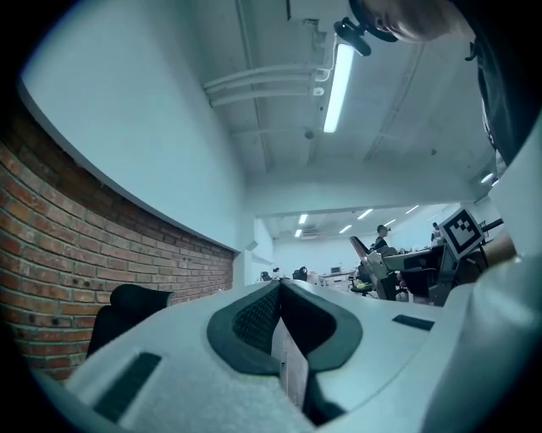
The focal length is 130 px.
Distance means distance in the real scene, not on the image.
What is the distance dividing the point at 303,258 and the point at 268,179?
365.9 centimetres

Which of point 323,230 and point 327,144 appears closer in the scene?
point 327,144

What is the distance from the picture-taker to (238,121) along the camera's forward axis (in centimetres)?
161.4

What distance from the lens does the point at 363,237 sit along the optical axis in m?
5.074

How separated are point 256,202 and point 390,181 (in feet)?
10.879

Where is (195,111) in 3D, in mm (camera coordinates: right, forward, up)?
(-736, 867, 983)

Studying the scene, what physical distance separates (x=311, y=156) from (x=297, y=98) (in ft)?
3.952

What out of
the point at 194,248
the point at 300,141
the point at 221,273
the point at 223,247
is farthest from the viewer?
the point at 300,141

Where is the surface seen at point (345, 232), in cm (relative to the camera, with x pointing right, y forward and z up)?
(305.6, 511.8, -67.6)

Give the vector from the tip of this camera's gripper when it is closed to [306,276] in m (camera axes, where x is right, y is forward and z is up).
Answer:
(0.653, 2.448, -1.203)

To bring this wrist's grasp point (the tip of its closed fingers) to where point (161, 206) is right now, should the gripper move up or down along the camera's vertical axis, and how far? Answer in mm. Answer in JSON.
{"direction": "up", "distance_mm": 118}

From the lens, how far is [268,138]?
2118mm

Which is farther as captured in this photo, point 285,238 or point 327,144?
point 285,238

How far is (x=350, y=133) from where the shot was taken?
2.060 metres

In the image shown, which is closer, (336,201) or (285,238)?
(336,201)

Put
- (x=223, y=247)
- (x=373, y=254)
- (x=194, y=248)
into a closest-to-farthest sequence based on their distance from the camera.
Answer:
(x=373, y=254)
(x=194, y=248)
(x=223, y=247)

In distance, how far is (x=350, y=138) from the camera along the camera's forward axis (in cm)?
217.2

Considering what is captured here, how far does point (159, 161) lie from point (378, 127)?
3.364m

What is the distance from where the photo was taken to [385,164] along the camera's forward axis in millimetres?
2692

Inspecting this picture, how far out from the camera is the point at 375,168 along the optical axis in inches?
104.26

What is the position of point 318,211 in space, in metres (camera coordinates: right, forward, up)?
(0.838, 2.434, 0.108)

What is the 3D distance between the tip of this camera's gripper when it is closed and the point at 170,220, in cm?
94.8

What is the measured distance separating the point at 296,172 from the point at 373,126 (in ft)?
6.140

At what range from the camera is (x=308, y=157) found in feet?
8.285

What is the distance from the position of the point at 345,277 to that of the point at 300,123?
19.095 feet

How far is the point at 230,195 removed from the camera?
1788 mm

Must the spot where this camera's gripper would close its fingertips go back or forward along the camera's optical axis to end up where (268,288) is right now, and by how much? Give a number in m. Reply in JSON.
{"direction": "back", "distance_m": 0.018}
